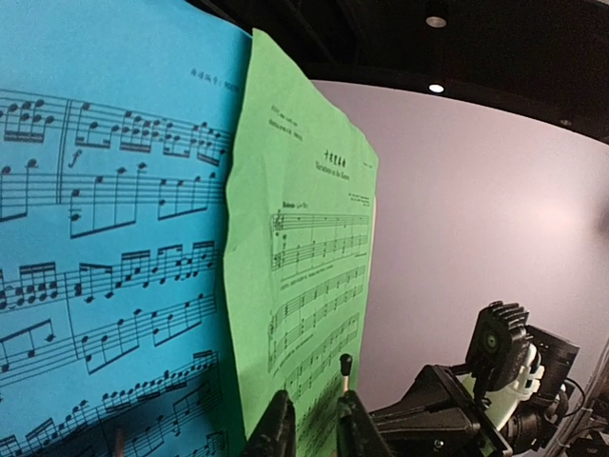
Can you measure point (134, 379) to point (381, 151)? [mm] 667 millimetres.
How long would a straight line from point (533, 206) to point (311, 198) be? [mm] 607 millimetres.
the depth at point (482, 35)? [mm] 1996 millimetres.
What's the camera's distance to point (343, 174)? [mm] 199 millimetres.
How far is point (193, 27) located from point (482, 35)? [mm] 2862 millimetres.
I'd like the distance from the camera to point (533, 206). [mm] 559 millimetres.
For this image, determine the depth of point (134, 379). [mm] 81 millimetres.
